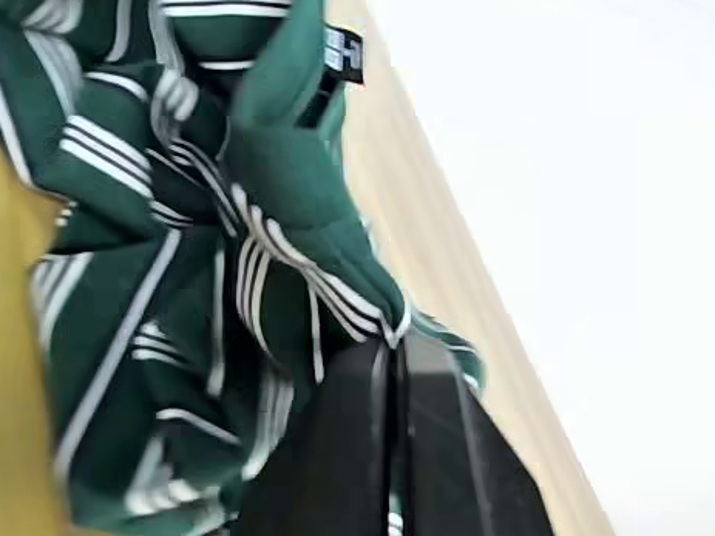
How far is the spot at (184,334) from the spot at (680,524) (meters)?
0.70 m
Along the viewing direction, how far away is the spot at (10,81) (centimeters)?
14 cm
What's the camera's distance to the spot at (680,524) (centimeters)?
56 cm
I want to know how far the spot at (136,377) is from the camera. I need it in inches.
5 in
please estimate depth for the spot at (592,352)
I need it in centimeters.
62 cm
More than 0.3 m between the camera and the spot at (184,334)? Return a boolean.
false
